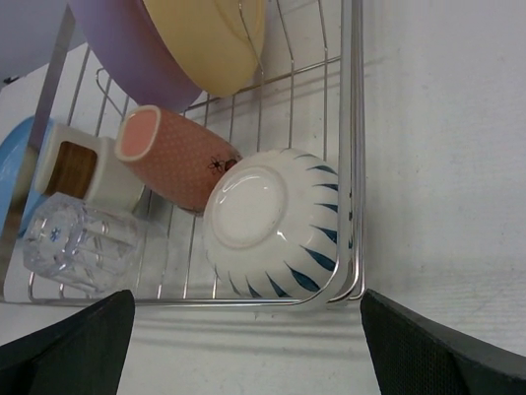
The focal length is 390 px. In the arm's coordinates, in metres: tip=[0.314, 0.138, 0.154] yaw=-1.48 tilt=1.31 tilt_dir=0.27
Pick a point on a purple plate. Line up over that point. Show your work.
Purple plate: pixel (125, 41)
Spot straight below the gripper: (289, 306)
Error right in the image ≈ -0.100 m
Error up in the image ≈ 0.192 m
Image right, in the arm's axes = (cos(yaw), sin(yaw)) = (cos(-1.48), sin(-1.48)) = (0.091, -0.996)
Image up, in the arm's axes = (-sin(yaw), cos(yaw)) = (0.996, 0.091)
Move = error right × image right + error up × image up = -0.100 × (0.091, -0.996) + 0.192 × (0.996, 0.091) = (0.182, 0.117) m
Goal = tip + move = (0.314, 0.138) + (0.182, 0.117) = (0.496, 0.255) m
Length of the move = √(0.182² + 0.117²) = 0.216 m
Lined up to begin with (within 0.02 m)? 0.216 ≥ 0.02, so no
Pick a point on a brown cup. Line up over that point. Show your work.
Brown cup: pixel (177, 157)
Spot straight below the gripper: (289, 306)
Error right in the image ≈ -0.082 m
Error up in the image ≈ 0.113 m
Image right, in the arm's axes = (cos(yaw), sin(yaw)) = (cos(-1.48), sin(-1.48)) = (0.091, -0.996)
Image up, in the arm's axes = (-sin(yaw), cos(yaw)) = (0.996, 0.091)
Move = error right × image right + error up × image up = -0.082 × (0.091, -0.996) + 0.113 × (0.996, 0.091) = (0.105, 0.092) m
Goal = tip + move = (0.314, 0.138) + (0.105, 0.092) = (0.419, 0.230) m
Length of the move = √(0.105² + 0.092²) = 0.140 m
Lined up to begin with (within 0.02 m)? 0.140 ≥ 0.02, so no
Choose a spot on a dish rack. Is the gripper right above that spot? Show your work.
Dish rack: pixel (306, 102)
Spot straight below the gripper: (289, 306)
Error right in the image ≈ -0.024 m, after correcting for the viewing angle (in raw pixels, the point is right of the landing spot)
Error up in the image ≈ 0.202 m
Image right, in the arm's axes = (cos(yaw), sin(yaw)) = (cos(-1.48), sin(-1.48)) = (0.091, -0.996)
Image up, in the arm's axes = (-sin(yaw), cos(yaw)) = (0.996, 0.091)
Move = error right × image right + error up × image up = -0.024 × (0.091, -0.996) + 0.202 × (0.996, 0.091) = (0.199, 0.042) m
Goal = tip + move = (0.314, 0.138) + (0.199, 0.042) = (0.513, 0.180) m
Length of the move = √(0.199² + 0.042²) = 0.203 m
Lined up (within 0.02 m)? 0.203 ≥ 0.02, so no
